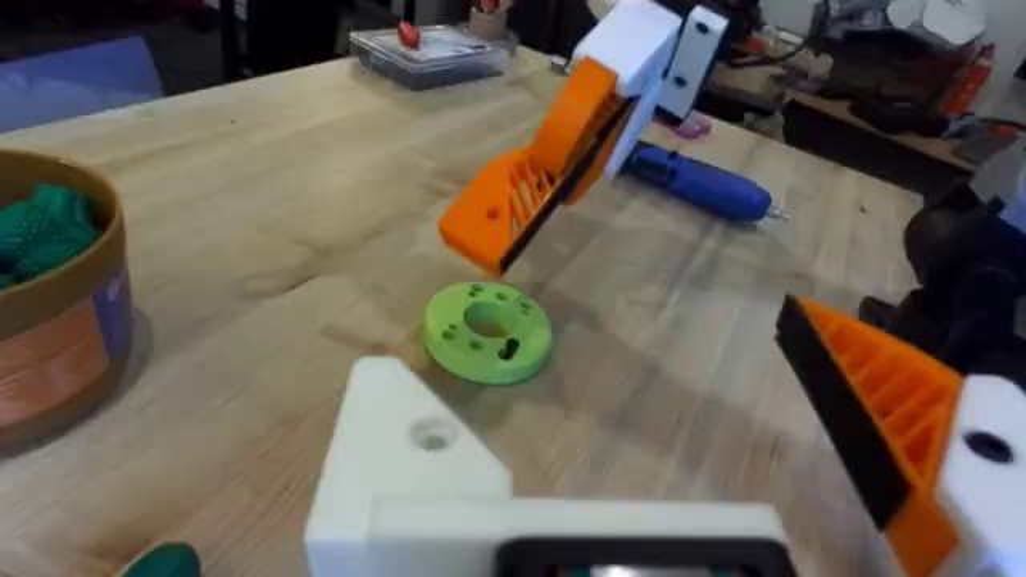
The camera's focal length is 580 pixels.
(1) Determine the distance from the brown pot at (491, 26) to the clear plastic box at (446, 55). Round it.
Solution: about 18 cm
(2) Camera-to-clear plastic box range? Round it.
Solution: about 79 cm
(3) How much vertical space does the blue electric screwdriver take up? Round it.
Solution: about 4 cm
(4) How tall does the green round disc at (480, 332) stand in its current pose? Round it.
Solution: about 2 cm
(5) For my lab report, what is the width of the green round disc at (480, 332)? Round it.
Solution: about 9 cm
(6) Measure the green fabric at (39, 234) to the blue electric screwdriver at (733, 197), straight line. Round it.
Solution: about 57 cm
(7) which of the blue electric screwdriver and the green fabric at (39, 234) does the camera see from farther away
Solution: the blue electric screwdriver
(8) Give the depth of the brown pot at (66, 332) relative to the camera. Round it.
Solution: about 26 cm
